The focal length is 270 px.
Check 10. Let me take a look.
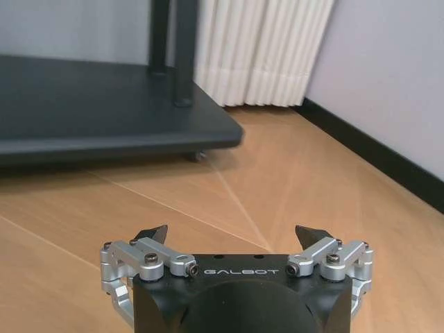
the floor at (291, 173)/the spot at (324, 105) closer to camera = The floor at (291, 173).
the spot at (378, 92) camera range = 0.680 m.
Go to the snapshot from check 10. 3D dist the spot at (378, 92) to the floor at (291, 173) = 0.329 m.
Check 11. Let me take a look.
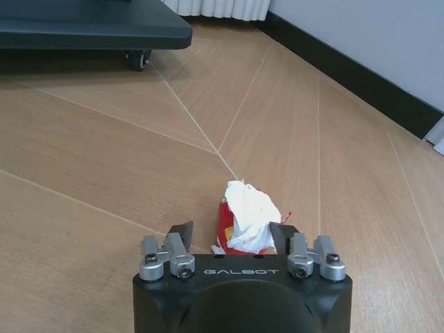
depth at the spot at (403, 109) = 0.553 m.
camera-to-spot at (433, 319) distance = 0.255 m.
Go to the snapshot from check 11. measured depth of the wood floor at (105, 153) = 0.318 m.
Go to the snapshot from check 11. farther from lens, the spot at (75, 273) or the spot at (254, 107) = The spot at (254, 107).
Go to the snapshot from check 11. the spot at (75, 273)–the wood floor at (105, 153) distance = 0.145 m.
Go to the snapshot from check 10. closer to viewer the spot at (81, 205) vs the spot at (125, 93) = The spot at (81, 205).
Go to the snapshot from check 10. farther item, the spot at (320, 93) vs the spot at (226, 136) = The spot at (320, 93).
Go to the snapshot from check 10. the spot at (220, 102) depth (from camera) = 0.761 m.
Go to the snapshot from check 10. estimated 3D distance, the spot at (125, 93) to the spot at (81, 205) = 0.266 m.
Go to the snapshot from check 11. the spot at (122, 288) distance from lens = 0.216 m.
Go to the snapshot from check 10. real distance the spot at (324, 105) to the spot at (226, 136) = 0.483 m.
